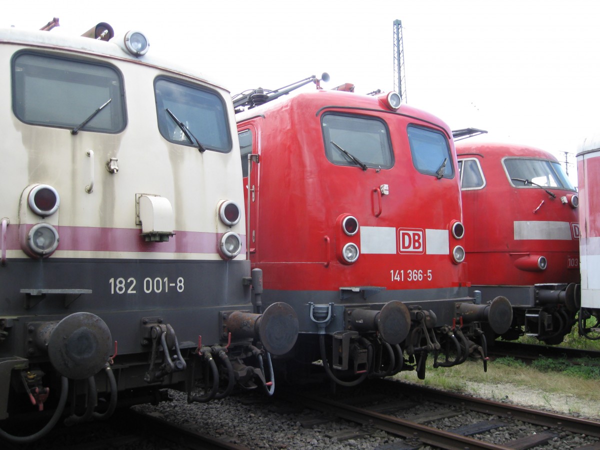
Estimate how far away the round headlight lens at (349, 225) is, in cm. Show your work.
Endpoints: (350, 215), (350, 236)
Physical span ≈ 21.5 cm
Span in pixels = 236 - 215 = 21 px
Focal length ≈ 570 px
Distance = focal length × physical span / span in pixels = 570 × 21.5 / 21 = 583.6 cm
